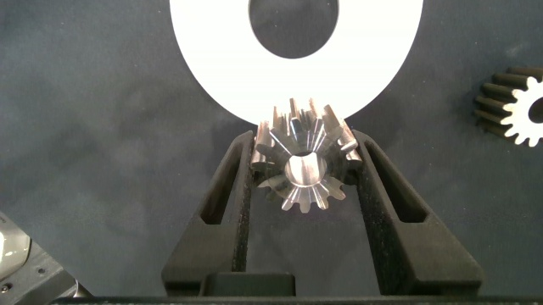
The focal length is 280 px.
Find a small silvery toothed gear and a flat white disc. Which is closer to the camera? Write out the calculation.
Small silvery toothed gear: pixel (299, 169), depth ≈ 10.7 cm
Flat white disc: pixel (204, 58), depth ≈ 16.4 cm
Comparison: 10.7 < 16.4
Closer: small silvery toothed gear
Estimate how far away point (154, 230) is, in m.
0.221
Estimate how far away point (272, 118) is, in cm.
11.0
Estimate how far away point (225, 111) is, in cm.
18.1
